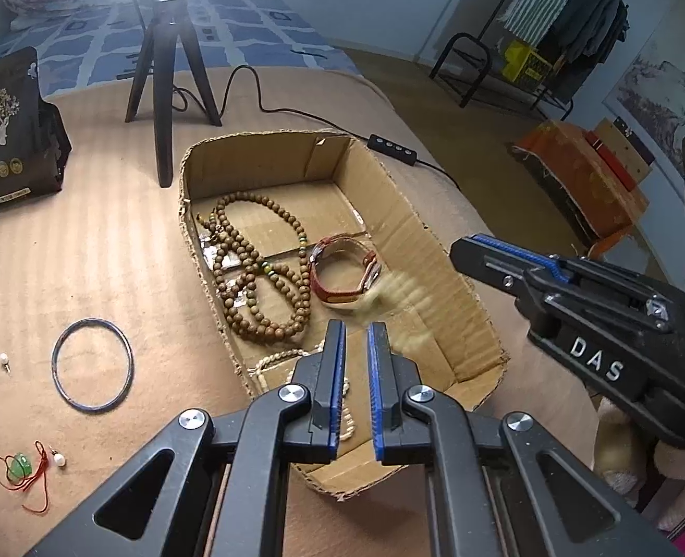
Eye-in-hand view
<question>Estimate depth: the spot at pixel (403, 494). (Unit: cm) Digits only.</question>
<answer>19.7</answer>
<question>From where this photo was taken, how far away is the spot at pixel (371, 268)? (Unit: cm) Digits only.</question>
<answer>25.7</answer>
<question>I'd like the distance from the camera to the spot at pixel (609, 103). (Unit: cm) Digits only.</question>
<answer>182.0</answer>
